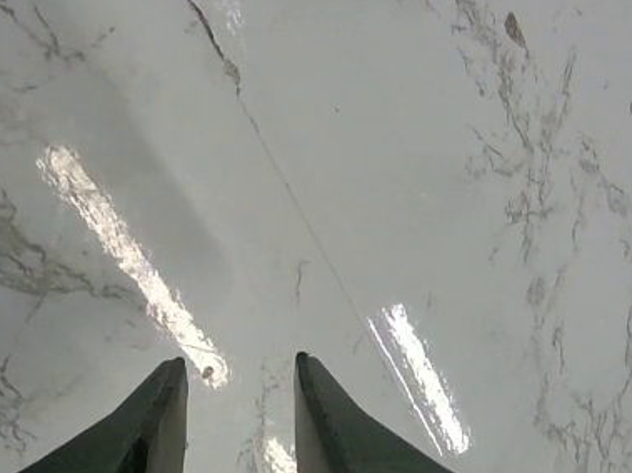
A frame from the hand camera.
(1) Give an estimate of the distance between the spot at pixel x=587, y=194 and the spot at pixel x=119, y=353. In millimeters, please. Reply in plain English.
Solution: The direct distance between the spot at pixel x=587, y=194 and the spot at pixel x=119, y=353 works out to 220 millimeters.
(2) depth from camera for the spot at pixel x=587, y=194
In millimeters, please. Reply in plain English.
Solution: The z-distance from the camera to the spot at pixel x=587, y=194 is 299 millimeters.
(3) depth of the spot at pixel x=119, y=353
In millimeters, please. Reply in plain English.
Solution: Relative to the camera, the spot at pixel x=119, y=353 sits at a depth of 166 millimeters.
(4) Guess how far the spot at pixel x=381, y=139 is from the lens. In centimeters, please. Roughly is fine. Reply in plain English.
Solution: The estimated depth of the spot at pixel x=381, y=139 from the camera is 21 centimeters.
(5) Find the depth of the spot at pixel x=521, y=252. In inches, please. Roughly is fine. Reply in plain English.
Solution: The spot at pixel x=521, y=252 is at a depth of 11 inches.
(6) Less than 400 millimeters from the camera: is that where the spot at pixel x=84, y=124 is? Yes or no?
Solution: yes
